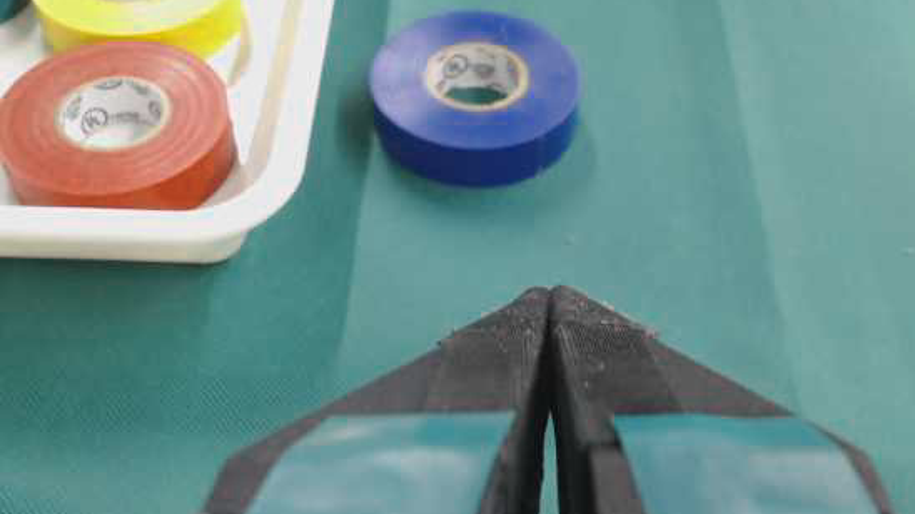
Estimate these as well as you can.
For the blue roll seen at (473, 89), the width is 3 inches.
